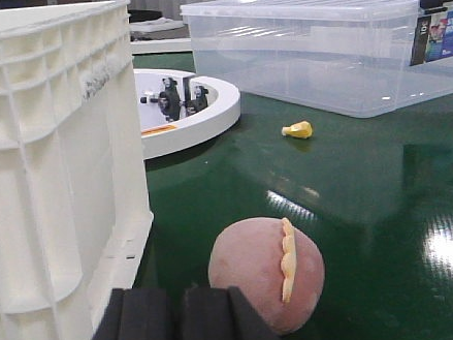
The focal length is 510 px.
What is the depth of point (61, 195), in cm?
27.0
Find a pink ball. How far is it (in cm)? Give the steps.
Pixel: (249, 251)
Opposite edges: (221, 233), (316, 302)
Apparent span = sqrt((316 - 221)^2 + (302 - 233)^2) = 117 px
Physical span ≈ 7.8 cm
Distance from the camera = focal length * physical span / apparent span = 510 * 7.8 / 117 = 34.0 cm
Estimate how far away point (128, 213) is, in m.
0.494
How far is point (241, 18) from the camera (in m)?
1.017
